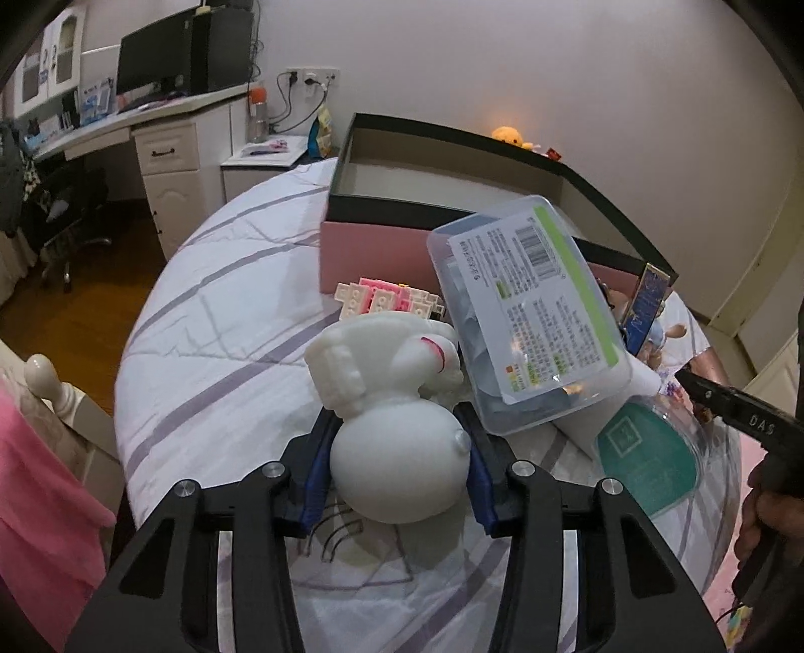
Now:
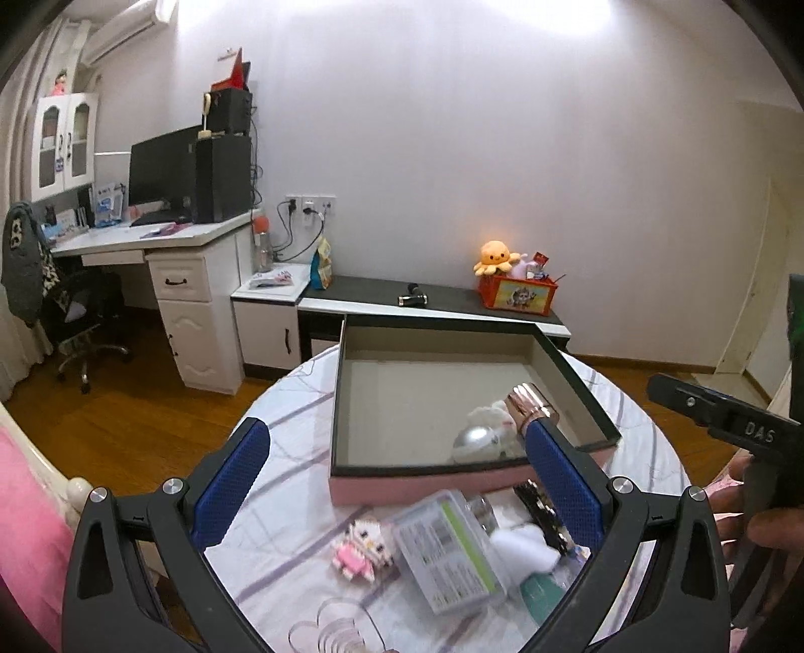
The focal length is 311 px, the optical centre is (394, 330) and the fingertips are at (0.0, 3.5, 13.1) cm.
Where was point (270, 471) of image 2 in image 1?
[238, 252]
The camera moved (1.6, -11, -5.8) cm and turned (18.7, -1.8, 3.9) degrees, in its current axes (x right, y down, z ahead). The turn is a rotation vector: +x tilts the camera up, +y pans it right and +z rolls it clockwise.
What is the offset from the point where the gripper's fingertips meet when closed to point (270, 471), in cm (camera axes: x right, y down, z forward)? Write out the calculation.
Match in image 1: (238, 252)
Lens distortion: too large to triangulate
Depth ≈ 24.2 cm
Right of the camera ≈ -11.1 cm
Down from the camera ≈ 12.7 cm
Offset = (right, down, depth) - fingertips = (-11.1, 12.7, 24.2) - (0.0, 3.5, 13.1) = (-11.1, 9.2, 11.1) cm
Between the fingers? no
